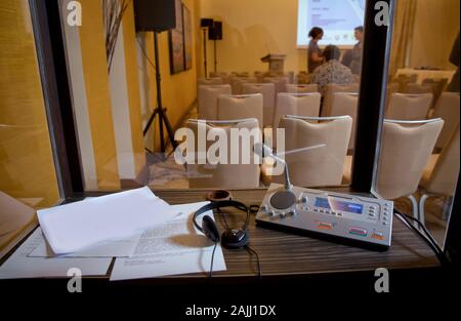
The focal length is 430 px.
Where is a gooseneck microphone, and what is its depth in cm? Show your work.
Pixel: (287, 192)
Opposite edges: (278, 153), (286, 209)
Span in pixels = sqrt((286 - 278)**2 + (209 - 153)**2) = 57 px
Physical span ~ 13.0 cm
Depth = focal length * physical span / span in pixels = 430 * 13.0 / 57 = 98.1 cm
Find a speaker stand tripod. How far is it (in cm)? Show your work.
Pixel: (160, 106)
Opposite edges: (154, 32), (164, 155)
Span in pixels = sqrt((164 - 154)**2 + (155 - 32)**2) = 123 px
Physical span ~ 105.3 cm
Depth = focal length * physical span / span in pixels = 430 * 105.3 / 123 = 368.1 cm
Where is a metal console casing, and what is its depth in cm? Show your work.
Pixel: (328, 214)
Opposite edges: (261, 204), (391, 224)
Span in pixels = sqrt((391 - 261)**2 + (224 - 204)**2) = 132 px
Physical span ~ 28.7 cm
Depth = focal length * physical span / span in pixels = 430 * 28.7 / 132 = 93.5 cm
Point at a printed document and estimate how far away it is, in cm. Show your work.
Pixel: (171, 249)
Opposite edges: (112, 271), (206, 237)
Span in pixels = sqrt((206 - 112)**2 + (271 - 237)**2) = 100 px
Physical span ~ 20.5 cm
Depth = focal length * physical span / span in pixels = 430 * 20.5 / 100 = 88.2 cm
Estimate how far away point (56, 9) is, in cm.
104.8
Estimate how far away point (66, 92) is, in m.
1.104
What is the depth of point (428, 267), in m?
0.834
